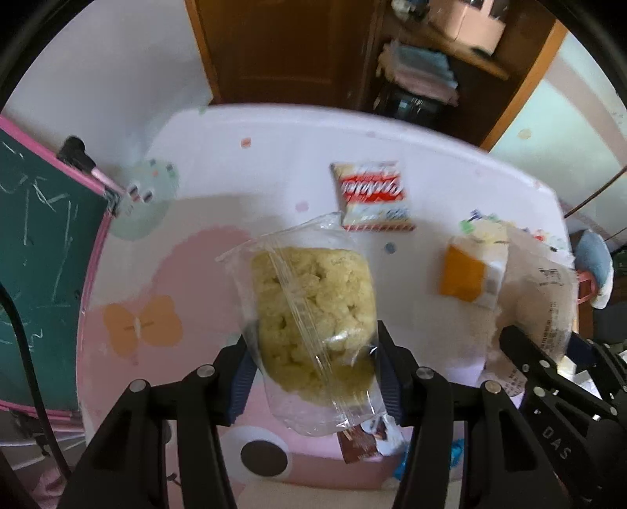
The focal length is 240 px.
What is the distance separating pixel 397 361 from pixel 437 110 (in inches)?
39.48

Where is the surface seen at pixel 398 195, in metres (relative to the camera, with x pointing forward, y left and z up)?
(0.210, -0.081, 0.066)

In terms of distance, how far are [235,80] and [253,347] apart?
4.881ft

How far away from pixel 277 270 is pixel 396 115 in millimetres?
990

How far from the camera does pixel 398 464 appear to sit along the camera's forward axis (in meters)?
0.150

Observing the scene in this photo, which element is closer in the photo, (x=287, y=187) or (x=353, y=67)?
(x=287, y=187)

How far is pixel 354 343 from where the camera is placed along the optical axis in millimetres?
97

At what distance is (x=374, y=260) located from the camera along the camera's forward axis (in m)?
0.207

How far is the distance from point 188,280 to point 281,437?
0.529 feet

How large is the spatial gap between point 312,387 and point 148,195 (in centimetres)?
27.4

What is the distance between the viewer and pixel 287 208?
0.729ft

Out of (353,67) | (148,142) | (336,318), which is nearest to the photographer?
(336,318)

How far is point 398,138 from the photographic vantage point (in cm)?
25.4

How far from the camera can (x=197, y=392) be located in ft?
0.204

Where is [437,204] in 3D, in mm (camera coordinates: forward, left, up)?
(226, -133, 65)

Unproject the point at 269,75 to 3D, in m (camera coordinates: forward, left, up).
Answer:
(0.984, 0.228, 1.021)

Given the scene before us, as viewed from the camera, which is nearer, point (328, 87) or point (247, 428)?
point (247, 428)

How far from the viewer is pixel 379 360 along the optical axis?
94 mm

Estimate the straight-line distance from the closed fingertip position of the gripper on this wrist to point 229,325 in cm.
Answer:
9.3

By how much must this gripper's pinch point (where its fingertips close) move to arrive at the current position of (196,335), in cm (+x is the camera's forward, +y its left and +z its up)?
(5.7, 10.0, -2.6)

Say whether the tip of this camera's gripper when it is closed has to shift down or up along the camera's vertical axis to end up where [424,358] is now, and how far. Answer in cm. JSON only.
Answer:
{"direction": "down", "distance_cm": 4.6}

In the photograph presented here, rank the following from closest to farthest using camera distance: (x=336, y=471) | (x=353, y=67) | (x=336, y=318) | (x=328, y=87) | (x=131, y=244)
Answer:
(x=336, y=318)
(x=336, y=471)
(x=131, y=244)
(x=353, y=67)
(x=328, y=87)

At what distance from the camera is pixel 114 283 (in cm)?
20.0

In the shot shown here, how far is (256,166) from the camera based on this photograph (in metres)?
0.238

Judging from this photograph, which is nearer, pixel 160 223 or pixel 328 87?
pixel 160 223

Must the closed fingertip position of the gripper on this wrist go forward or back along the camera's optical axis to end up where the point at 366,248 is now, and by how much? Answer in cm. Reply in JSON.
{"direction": "forward", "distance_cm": 8.0}

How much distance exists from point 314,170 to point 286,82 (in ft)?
3.907
